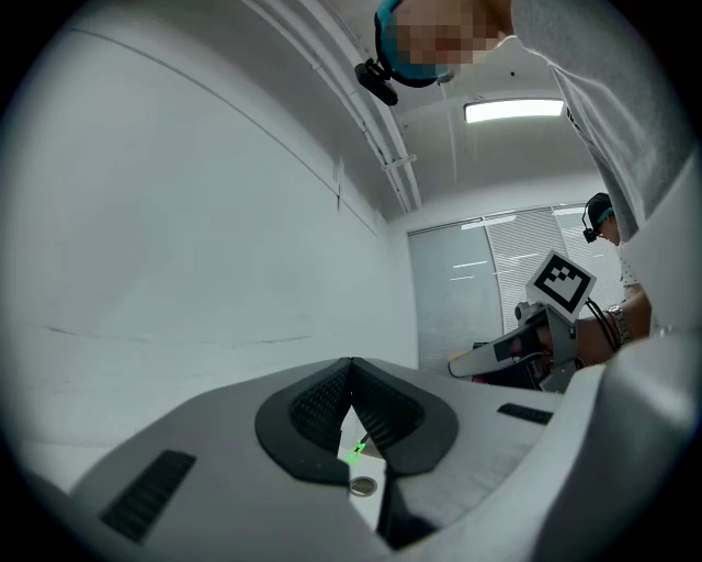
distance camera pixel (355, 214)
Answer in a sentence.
Pixel (355, 214) appears at a camera distance of 1.513 m.

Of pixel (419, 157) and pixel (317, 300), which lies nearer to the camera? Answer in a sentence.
Out of pixel (419, 157) and pixel (317, 300), closest to the camera is pixel (317, 300).

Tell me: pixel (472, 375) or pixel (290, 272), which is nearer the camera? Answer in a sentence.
Weighing pixel (472, 375) against pixel (290, 272) for camera distance, the nearer is pixel (472, 375).

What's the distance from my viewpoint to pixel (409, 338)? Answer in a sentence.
The camera is separated from pixel (409, 338) by 2.044 m.

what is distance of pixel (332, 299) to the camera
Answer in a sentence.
The depth of pixel (332, 299) is 1.063 m.

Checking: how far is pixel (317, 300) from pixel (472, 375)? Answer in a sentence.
Measured point to point, pixel (317, 300) and pixel (472, 375) are 0.854 m apart.

